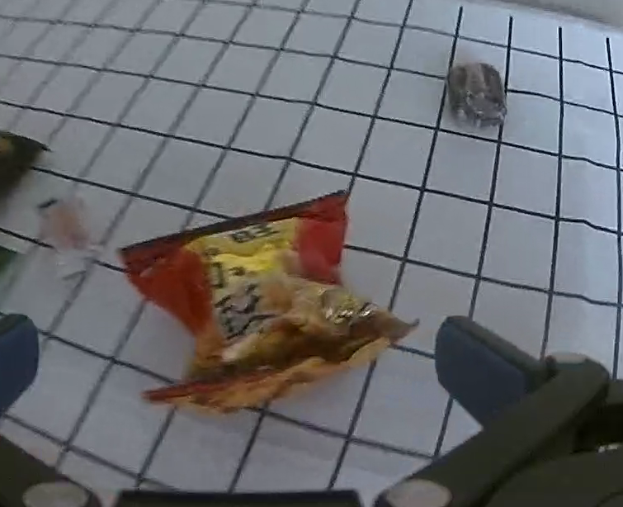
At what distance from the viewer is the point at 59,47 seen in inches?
16.28

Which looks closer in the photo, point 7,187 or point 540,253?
point 540,253

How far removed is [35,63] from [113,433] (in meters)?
0.291

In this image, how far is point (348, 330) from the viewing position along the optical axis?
229 mm

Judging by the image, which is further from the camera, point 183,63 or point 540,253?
point 183,63

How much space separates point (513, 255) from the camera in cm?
30.2

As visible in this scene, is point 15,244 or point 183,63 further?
point 183,63

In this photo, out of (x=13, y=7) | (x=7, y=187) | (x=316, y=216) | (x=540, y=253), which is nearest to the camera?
(x=316, y=216)

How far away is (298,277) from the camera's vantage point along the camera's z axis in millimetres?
229

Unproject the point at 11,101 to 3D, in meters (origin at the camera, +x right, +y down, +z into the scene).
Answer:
(-0.209, -0.104, 0.383)

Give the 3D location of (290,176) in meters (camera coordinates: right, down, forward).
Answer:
(-0.011, -0.042, 0.335)

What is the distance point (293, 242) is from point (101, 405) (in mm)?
117

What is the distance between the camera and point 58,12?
0.442 m

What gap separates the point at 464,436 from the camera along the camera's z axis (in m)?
0.251

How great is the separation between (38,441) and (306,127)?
8.92 inches

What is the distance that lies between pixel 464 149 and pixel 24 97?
0.294 metres

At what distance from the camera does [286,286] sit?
22.2 centimetres

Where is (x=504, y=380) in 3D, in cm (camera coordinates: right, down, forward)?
(3.3, 2.2, 10.0)

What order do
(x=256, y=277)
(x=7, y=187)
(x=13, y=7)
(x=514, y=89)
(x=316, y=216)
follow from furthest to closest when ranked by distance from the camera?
(x=13, y=7) > (x=514, y=89) > (x=7, y=187) > (x=316, y=216) > (x=256, y=277)

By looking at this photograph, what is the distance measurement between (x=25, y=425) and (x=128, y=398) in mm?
52

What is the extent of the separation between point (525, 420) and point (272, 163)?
0.280 m

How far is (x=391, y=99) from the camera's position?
0.368m

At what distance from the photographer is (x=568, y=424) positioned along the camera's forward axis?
0.076m
